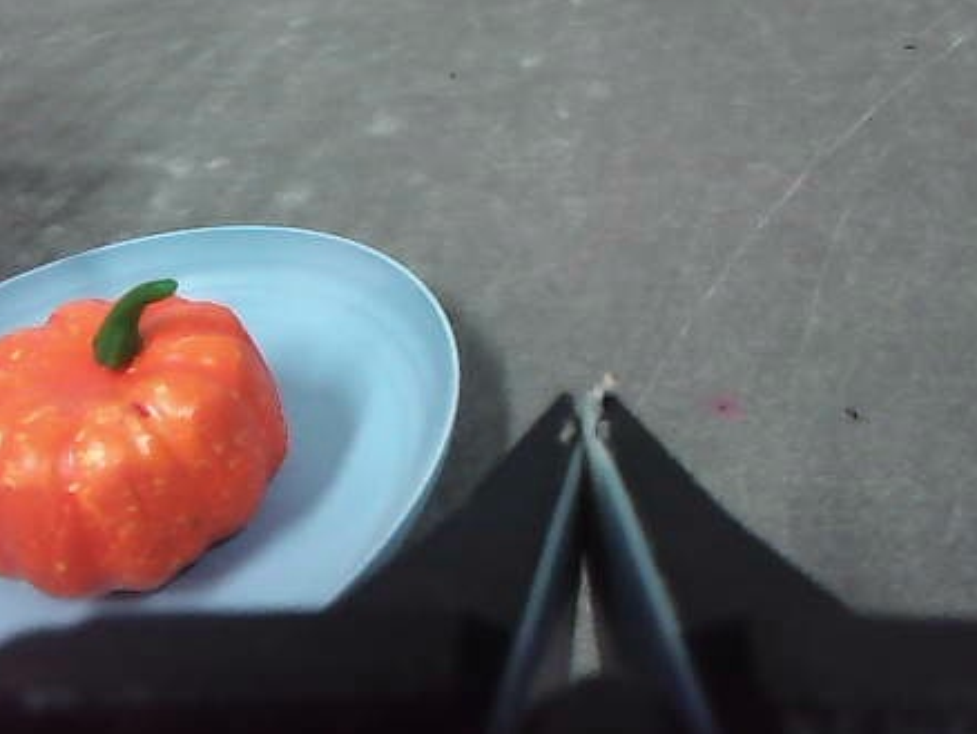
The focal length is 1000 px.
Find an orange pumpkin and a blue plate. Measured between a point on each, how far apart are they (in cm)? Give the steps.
Orange pumpkin: pixel (119, 442), depth ≈ 23.4 cm
Blue plate: pixel (360, 337), depth ≈ 33.3 cm
Difference in the image plane ≈ 3.6 cm
Depth difference = 33.3 − 23.4 = 9.9 cm
Total distance = √(difference in the image plane² + depth difference²) = √(3.6² + 9.9²) = 10.5 cm
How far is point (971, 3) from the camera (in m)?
0.52
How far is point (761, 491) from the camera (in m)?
0.27
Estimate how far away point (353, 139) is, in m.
0.46
